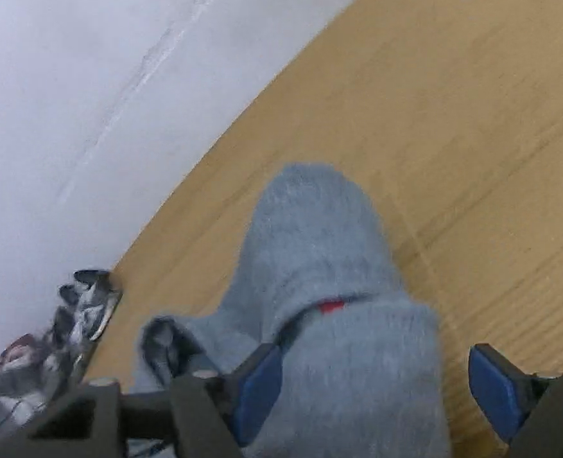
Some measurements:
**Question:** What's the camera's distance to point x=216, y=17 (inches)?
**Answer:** approximately 24 in

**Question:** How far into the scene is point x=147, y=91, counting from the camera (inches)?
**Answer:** approximately 26 in

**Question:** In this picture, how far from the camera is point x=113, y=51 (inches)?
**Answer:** approximately 24 in

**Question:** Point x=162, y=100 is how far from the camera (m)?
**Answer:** approximately 0.66 m

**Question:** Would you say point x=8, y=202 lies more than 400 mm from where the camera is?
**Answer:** yes

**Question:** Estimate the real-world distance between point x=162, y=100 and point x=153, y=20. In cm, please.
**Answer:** approximately 12 cm

